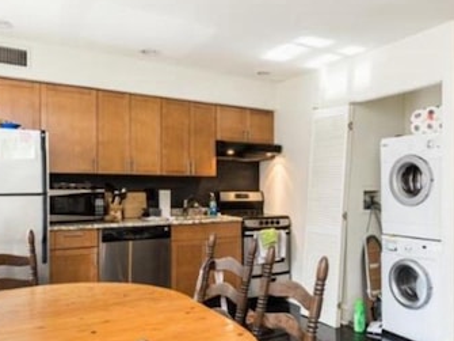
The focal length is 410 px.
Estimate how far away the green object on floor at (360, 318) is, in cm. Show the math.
Opposite edges: (358, 299), (361, 333)
Actual size ≈ 31.5 cm
Size in pixels = √((361 − 358)² + (333 − 299)²) = 34 px
Distance from the camera = focal length × actual size ÷ size in pixels = 410 × 31.5 ÷ 34 = 379.9 cm
